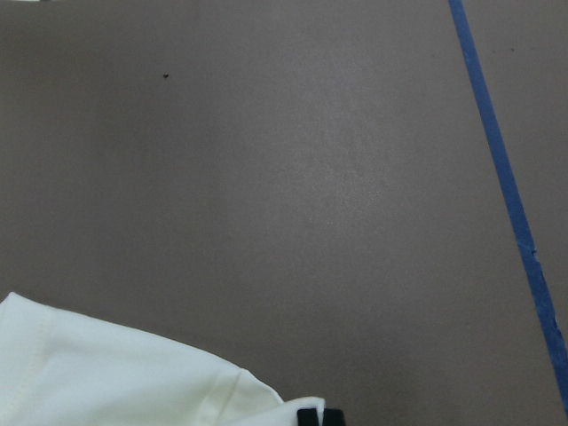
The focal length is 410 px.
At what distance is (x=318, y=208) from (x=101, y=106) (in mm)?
161

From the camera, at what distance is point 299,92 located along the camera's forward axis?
0.282 m

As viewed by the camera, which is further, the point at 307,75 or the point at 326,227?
the point at 307,75

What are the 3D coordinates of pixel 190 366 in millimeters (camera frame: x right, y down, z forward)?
(-50, 82, 219)

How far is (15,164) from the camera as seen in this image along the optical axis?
0.261 meters

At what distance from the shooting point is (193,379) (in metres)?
0.217

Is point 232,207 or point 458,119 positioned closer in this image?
point 232,207

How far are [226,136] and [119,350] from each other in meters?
0.143

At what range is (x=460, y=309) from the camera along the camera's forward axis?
23.1cm

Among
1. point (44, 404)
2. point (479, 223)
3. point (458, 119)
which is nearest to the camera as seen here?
point (44, 404)

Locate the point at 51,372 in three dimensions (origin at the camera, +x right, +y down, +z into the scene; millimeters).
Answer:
(-125, 86, 218)

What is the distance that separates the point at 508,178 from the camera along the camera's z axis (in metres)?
0.260

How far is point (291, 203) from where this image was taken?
25.3cm

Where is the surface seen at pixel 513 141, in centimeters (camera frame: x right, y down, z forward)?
(15.0, -4.6, 26.9)

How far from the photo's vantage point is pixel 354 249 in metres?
0.243

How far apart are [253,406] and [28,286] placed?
14.4cm

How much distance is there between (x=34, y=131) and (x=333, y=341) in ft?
0.763

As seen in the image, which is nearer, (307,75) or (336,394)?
(336,394)

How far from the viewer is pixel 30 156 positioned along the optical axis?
26.4cm

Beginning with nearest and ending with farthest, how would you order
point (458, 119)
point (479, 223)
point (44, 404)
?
1. point (44, 404)
2. point (479, 223)
3. point (458, 119)

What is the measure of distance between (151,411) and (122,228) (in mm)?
104

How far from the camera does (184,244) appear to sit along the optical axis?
244 mm
